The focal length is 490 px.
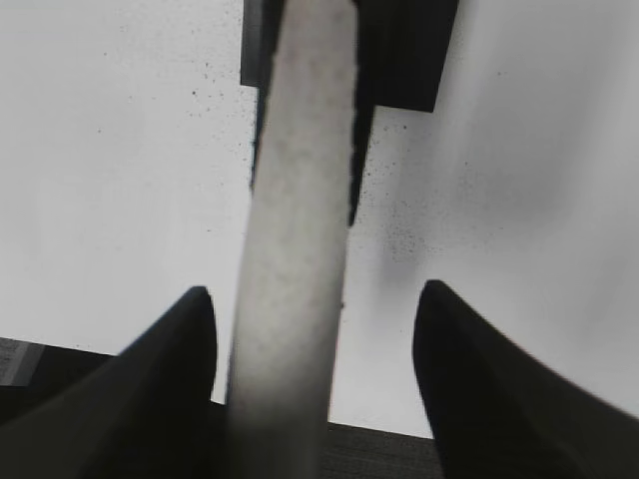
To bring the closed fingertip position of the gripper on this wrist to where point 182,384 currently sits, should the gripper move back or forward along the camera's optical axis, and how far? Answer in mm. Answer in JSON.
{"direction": "back", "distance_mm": 28}

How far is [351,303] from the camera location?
24.8 cm

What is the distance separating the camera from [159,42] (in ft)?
0.647

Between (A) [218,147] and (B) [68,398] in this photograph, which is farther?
(A) [218,147]

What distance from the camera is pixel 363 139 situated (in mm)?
207

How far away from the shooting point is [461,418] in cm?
8.8

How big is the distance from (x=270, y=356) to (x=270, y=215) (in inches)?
0.89

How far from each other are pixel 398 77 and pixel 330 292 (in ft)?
0.451

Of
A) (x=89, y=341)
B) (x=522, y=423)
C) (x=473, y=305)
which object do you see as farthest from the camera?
(x=89, y=341)

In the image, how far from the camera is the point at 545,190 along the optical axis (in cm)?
21.1

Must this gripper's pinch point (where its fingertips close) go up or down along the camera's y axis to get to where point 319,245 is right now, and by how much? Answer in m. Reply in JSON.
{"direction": "up", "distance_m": 0.022}

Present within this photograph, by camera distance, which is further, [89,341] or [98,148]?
[89,341]

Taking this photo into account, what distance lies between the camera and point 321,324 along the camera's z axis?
7.6 cm

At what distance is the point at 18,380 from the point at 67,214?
36.8 cm

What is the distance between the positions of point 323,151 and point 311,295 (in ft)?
0.071

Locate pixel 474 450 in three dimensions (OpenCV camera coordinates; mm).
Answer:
(25, 38, 81)

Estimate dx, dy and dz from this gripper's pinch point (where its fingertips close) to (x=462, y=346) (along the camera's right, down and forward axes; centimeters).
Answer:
(2.6, -0.3, -3.3)

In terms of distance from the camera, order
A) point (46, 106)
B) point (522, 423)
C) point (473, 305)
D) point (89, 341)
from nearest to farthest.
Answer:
point (522, 423) → point (46, 106) → point (473, 305) → point (89, 341)

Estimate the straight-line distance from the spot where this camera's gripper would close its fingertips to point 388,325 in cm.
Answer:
13.8

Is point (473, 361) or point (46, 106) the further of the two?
point (46, 106)

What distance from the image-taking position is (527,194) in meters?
0.213

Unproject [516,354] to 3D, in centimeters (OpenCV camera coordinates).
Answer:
(3.4, 2.3, 8.6)

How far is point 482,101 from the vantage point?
0.197 m

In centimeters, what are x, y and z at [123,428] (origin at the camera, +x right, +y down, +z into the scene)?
(-2.6, 2.8, 6.6)

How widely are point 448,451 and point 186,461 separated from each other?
0.168 ft

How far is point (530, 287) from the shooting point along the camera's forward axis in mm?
234

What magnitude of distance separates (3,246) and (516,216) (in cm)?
24.9
